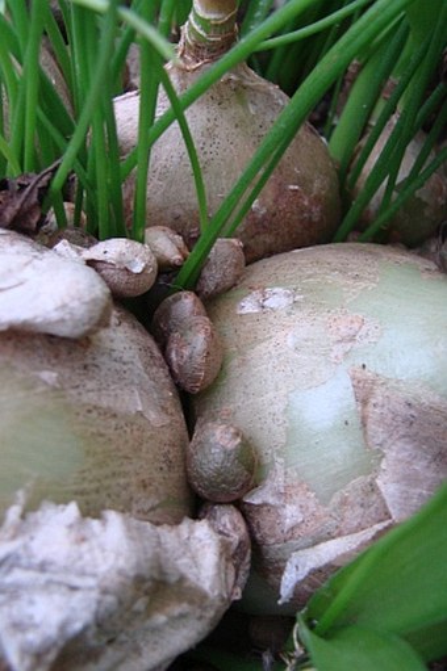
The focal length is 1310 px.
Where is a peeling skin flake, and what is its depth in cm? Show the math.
Pixel: (324, 558)
Endpoints: (282, 583), (388, 521)
Apparent size = √((388 − 282)² + (583 − 521)²) = 123 px
True size ≈ 3.0 cm
Depth = focal length × true size ÷ apparent size = 1310 × 3.0 ÷ 123 = 32.0 cm
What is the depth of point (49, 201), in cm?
34.7
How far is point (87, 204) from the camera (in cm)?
36.1
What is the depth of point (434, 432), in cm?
32.6
